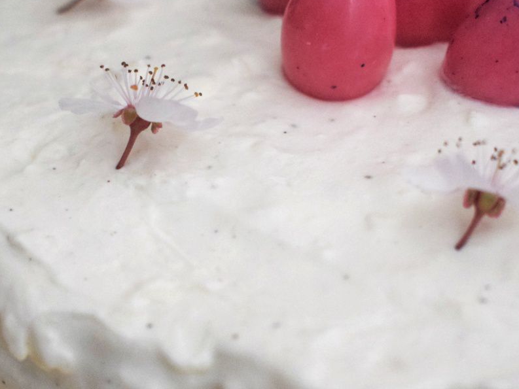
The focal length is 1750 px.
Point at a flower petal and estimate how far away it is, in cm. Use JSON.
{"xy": [165, 111], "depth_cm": 28.7}
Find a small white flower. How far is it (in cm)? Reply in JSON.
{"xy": [143, 102], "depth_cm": 28.9}
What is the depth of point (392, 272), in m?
0.271
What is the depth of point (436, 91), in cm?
30.7
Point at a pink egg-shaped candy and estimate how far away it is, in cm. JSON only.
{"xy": [340, 26], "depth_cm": 29.7}
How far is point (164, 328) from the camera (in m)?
0.268
